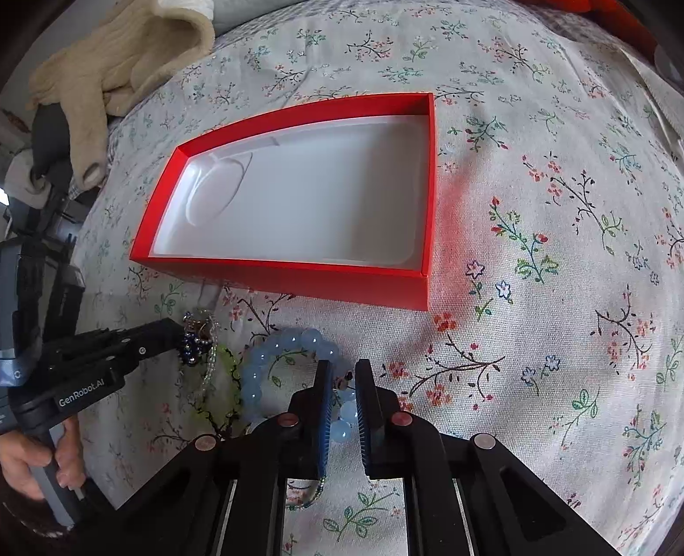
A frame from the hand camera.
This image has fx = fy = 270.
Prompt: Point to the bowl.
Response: No bowl in view.

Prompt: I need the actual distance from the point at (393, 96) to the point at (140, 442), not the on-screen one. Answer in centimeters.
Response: 31.3

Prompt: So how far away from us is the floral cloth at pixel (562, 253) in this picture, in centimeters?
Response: 11.1

